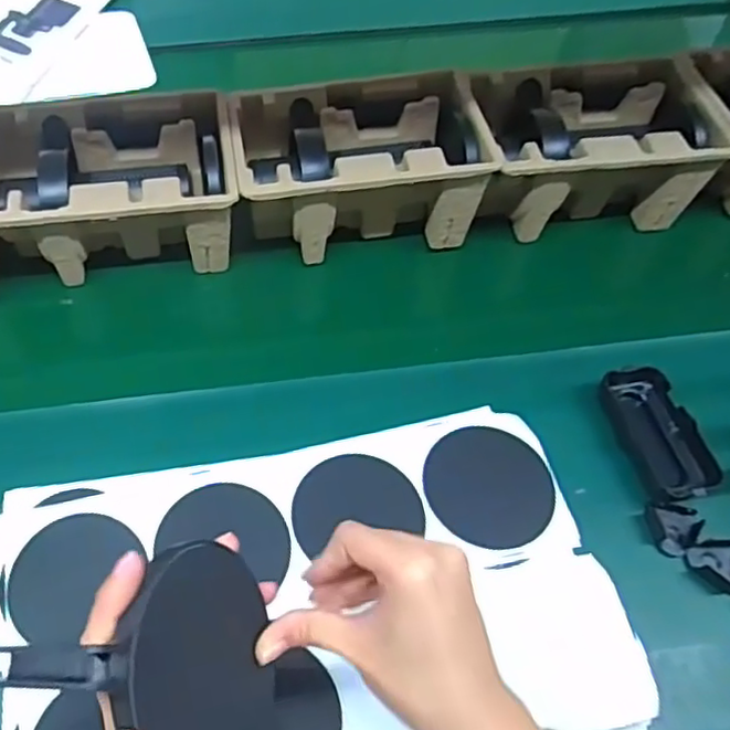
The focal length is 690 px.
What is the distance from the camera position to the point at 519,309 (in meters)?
0.751

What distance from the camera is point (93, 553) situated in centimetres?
45.9

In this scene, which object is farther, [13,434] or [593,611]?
[13,434]

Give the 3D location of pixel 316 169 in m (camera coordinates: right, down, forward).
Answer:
(-0.047, -0.170, 0.601)

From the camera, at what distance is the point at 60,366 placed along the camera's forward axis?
2.222 ft

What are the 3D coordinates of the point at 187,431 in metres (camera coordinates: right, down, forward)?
(-0.188, 0.069, 0.693)

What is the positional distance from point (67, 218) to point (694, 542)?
1.787ft

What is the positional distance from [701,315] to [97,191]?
2.140ft

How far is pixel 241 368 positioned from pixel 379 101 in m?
0.295

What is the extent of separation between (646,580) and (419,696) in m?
0.272

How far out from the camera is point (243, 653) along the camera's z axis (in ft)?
1.025

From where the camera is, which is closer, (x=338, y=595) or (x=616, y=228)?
(x=338, y=595)

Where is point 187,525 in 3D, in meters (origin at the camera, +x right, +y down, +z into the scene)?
(-0.130, 0.116, 0.481)

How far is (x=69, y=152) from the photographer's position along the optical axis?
22.72 inches

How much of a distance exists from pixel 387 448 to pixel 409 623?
0.741 ft

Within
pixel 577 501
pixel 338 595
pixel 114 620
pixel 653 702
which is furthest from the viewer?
pixel 577 501

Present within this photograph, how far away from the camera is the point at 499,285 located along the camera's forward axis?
29.08 inches

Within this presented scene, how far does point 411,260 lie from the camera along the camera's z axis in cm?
70.3

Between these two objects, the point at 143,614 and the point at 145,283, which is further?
the point at 145,283

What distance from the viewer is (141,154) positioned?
61.6 centimetres

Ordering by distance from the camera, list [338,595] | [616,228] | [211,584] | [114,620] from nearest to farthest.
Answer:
[114,620] → [211,584] → [338,595] → [616,228]

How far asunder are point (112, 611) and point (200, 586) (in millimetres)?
44

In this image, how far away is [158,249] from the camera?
0.643 meters
